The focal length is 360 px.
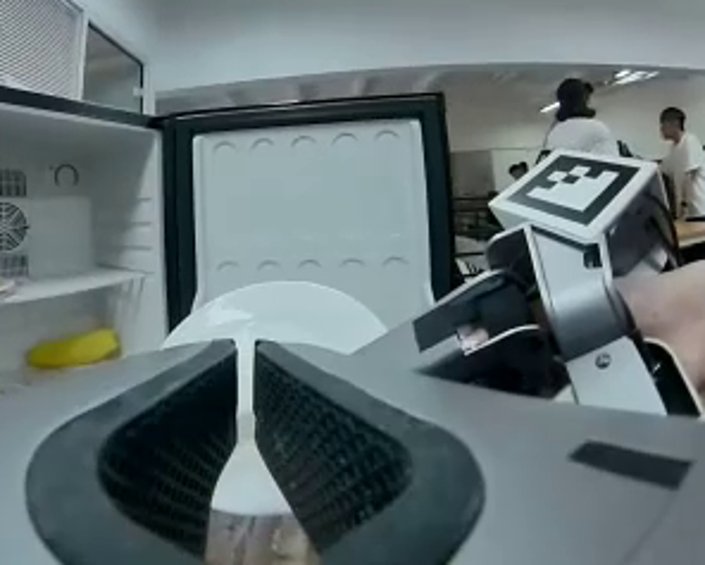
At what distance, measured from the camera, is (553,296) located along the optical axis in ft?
0.47

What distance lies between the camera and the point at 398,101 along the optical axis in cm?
47.3

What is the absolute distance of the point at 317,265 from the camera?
0.53 meters

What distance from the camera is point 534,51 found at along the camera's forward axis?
2.57m

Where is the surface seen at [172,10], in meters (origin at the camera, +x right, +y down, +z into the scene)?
(-1.507, -2.358, 2.270)

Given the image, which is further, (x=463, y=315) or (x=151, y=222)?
(x=151, y=222)

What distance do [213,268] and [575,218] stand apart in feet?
1.52

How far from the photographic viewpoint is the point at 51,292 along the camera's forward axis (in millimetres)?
382

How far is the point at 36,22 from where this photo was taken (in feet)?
3.40

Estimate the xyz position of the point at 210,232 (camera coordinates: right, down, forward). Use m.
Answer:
(-0.204, -0.066, 0.499)

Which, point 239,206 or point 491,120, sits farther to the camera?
point 491,120

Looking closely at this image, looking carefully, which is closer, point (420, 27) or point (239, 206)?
point (239, 206)

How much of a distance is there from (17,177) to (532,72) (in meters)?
3.55

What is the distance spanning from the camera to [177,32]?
2.33 meters

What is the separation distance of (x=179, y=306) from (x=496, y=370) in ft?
1.54

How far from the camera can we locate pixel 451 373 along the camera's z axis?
17.3cm

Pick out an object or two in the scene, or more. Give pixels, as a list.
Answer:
- plate [289,313]

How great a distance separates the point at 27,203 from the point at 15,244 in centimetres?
7.4
